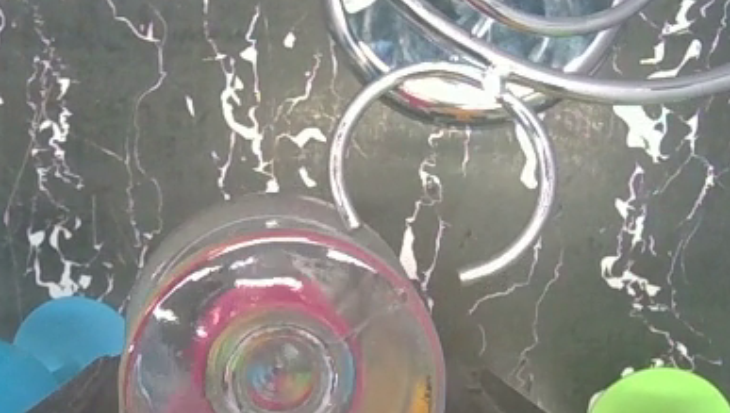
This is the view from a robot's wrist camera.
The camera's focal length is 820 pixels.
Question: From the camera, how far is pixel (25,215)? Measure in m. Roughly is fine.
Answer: 0.42 m

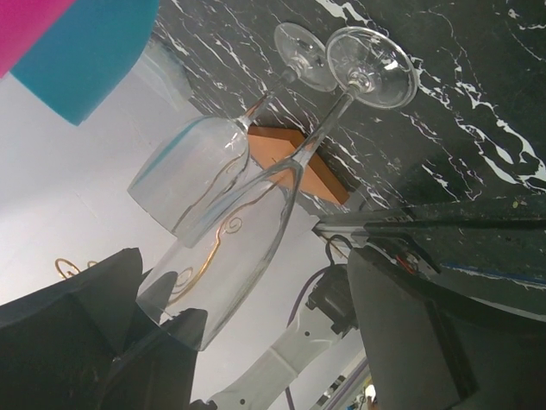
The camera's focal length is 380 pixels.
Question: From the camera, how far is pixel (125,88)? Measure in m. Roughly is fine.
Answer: 0.84 m

